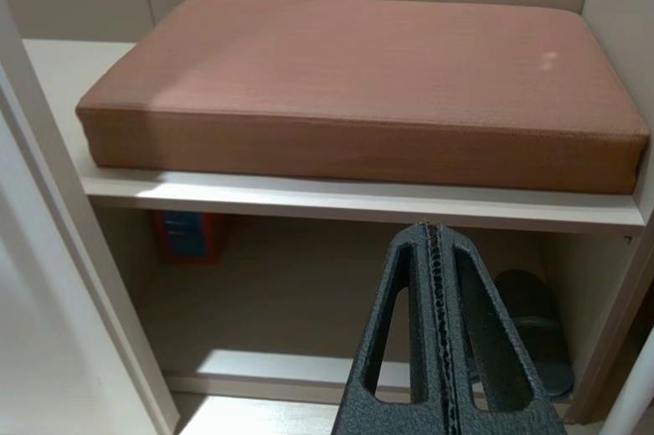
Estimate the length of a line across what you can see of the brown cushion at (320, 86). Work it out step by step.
Actual span ≈ 65.7 cm
Endpoints: (103, 75), (634, 104)
Span in the image = √((634 - 103)² + (104 - 75)²) = 532 px
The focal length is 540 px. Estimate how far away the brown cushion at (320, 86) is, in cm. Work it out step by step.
Depth = focal length × actual span / span in the image = 540 × 65.7 / 532 = 66.7 cm
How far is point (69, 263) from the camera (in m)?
0.608
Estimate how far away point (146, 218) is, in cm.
100.6
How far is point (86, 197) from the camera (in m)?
0.605
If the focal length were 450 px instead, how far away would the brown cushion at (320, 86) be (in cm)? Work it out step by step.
Depth = focal length × actual span / span in the image = 450 × 65.7 / 532 = 55.6 cm
